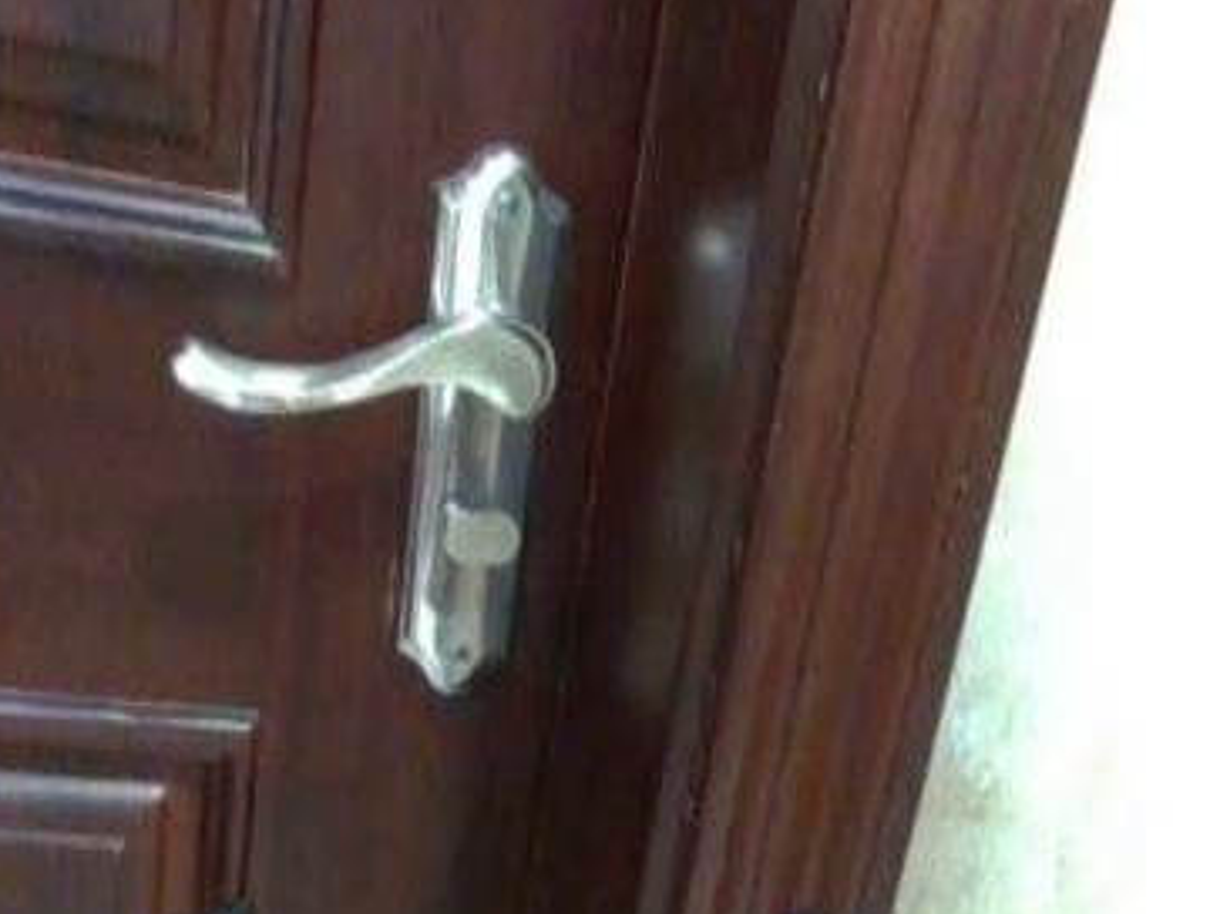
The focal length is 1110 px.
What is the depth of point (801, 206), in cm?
31.4
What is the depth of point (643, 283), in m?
0.402
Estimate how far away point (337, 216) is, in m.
0.403
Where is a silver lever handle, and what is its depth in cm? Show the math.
Pixel: (489, 354)
Edge pixels: (173, 361), (552, 366)
Span in the image = √((552 - 173)² + (366 - 361)²) = 379 px
Physical span ≈ 12.8 cm
Distance = focal length · physical span / span in the image = 1110 · 12.8 / 379 = 37.5 cm
